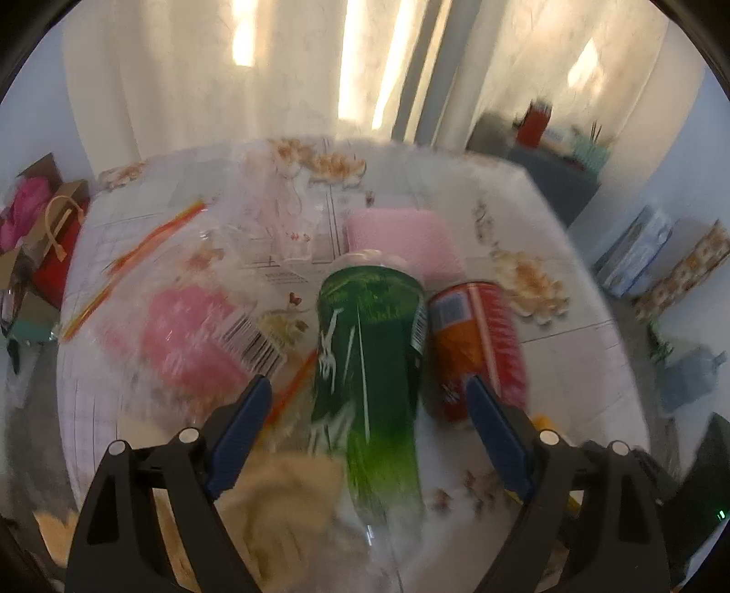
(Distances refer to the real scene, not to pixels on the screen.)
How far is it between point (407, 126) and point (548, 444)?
1061mm

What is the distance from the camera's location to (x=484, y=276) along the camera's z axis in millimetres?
270

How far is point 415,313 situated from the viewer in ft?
0.526

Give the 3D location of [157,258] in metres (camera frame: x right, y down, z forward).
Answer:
(-0.206, -0.048, 0.220)

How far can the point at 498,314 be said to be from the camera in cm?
16.9

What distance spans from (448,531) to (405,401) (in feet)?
0.404

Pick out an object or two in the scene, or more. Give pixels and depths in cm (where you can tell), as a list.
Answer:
- green plastic bottle [370, 365]: 13.8 cm
- crumpled tan paper [283, 516]
- pink packet [201, 338]: 14.1 cm

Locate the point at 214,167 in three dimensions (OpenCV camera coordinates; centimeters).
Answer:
(-19.8, -18.2, 29.6)

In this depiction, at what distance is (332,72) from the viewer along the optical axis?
641mm

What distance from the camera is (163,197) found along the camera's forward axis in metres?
0.261

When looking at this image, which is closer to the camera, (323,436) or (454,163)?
(323,436)

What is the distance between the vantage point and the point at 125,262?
21.0 centimetres

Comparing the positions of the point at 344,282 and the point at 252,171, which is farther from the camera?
the point at 252,171

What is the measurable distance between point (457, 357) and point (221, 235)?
237 millimetres

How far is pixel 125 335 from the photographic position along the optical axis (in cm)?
17.8

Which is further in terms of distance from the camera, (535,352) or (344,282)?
(535,352)

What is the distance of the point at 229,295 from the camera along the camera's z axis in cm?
15.6

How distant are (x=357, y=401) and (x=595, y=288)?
386 mm
